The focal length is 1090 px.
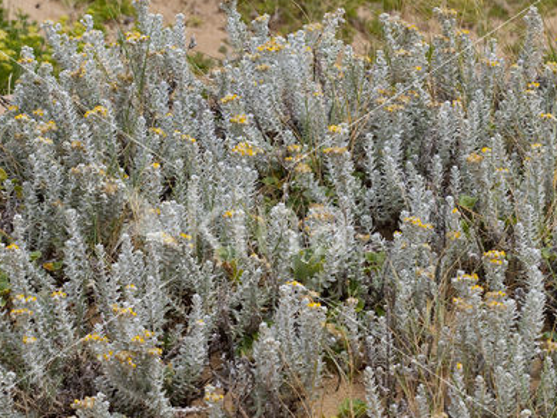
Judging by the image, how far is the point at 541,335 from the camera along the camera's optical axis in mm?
4166

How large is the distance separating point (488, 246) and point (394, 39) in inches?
65.3

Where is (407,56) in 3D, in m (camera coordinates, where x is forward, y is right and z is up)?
(5.75, 0.67, 0.80)

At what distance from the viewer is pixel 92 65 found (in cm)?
562

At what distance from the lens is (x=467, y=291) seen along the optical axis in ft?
12.6

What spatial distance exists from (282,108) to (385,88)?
0.54 meters

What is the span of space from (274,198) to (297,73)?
0.85 metres

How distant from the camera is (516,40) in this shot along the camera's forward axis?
7.22 meters

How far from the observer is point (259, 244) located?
453 cm

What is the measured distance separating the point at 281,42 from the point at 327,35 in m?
0.38

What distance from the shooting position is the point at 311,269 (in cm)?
442

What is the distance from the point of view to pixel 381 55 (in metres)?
5.69

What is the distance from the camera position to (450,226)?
14.9ft

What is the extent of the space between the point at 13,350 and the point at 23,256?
37 cm

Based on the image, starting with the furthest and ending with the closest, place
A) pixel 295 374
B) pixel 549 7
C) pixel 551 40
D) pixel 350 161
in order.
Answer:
pixel 549 7 > pixel 551 40 > pixel 350 161 > pixel 295 374

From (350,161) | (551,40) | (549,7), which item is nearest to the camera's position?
(350,161)

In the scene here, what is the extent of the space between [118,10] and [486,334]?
529 cm

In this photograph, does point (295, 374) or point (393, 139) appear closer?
point (295, 374)

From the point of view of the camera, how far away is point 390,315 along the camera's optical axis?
416 cm

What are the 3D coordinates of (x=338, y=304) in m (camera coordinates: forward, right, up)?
(4.36, 0.24, -0.38)

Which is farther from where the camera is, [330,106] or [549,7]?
[549,7]

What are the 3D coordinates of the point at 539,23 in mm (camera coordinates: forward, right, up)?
(5846, 1378, 981)

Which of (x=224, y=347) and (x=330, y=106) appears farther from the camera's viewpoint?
(x=330, y=106)
